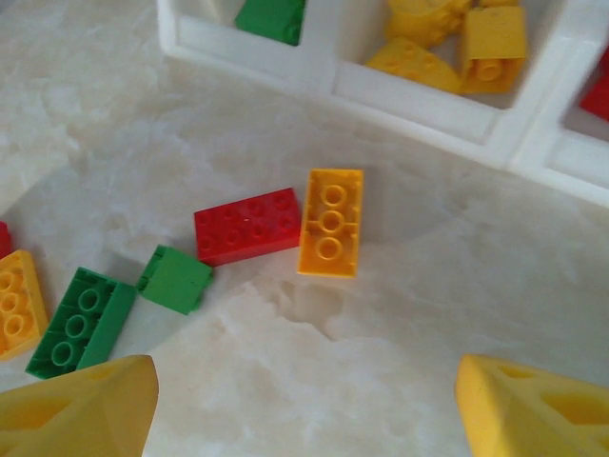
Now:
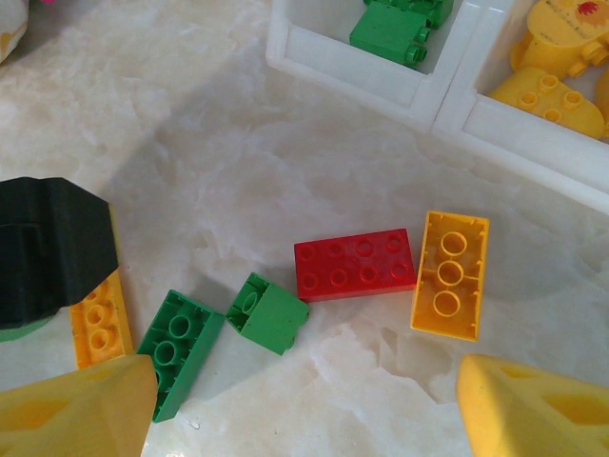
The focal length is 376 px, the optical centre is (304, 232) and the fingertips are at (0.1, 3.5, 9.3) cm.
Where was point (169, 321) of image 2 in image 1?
[79, 296]
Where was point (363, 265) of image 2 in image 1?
[253, 223]
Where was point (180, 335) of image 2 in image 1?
[89, 308]
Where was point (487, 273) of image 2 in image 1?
[368, 220]
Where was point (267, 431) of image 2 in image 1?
[181, 389]
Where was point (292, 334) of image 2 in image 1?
[196, 295]
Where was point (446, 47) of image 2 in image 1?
[307, 19]
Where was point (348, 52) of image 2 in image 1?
[234, 35]
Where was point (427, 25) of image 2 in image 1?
[303, 4]
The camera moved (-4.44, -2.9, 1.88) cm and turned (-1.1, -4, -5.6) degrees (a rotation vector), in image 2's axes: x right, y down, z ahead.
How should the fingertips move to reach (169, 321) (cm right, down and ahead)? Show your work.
Match in image 1: (79, 296)
Lens distortion: small
Without the rotation = (79, 296) rotated by (1.1, 4, 5.6) degrees = (109, 266)
Parallax in x = 109 - 169 = -60 px
Pixels from centre = 109 - 304 = -195 px
Depth = (focal length * move right - pixels from centre * move ahead) / parallax = (376 * (-4.44) - (-195) * 1.88) / (-60) = (-1669.44 - (-366.6)) / (-60) = -1302.84 / (-60) = 21.7 cm
Right of the camera = (x - centre x) * depth / focal length = (169 - 304) * 21.7 / 376 = -7.8 cm
Down from the camera = (y - centre y) * depth / focal length = (321 - 232) * 21.7 / 376 = 5.1 cm
Offset = (right, down, depth) - fingertips = (-7.8, 5.1, 21.7) - (0.1, 3.5, 9.3) = (-7.9, 1.6, 12.4) cm
Between the fingers? no
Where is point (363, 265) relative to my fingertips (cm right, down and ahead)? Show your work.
Match in image 1: (253, 223)
Lens distortion: small
Without the rotation = (253, 223) rotated by (1.1, 4, 5.6) degrees = (281, 212)
Parallax in x = 281 - 363 = -82 px
Pixels from centre = 281 - 304 = -23 px
Depth = (focal length * move right - pixels from centre * move ahead) / parallax = (376 * (-4.44) - (-23) * 1.88) / (-82) = (-1669.44 - (-43.24)) / (-82) = -1626.2 / (-82) = 19.8 cm
Right of the camera = (x - centre x) * depth / focal length = (363 - 304) * 19.8 / 376 = 3.1 cm
Down from the camera = (y - centre y) * depth / focal length = (265 - 232) * 19.8 / 376 = 1.7 cm
Offset = (right, down, depth) - fingertips = (3.1, 1.7, 19.8) - (0.1, 3.5, 9.3) = (3.0, -1.8, 10.5) cm
Between the fingers? no
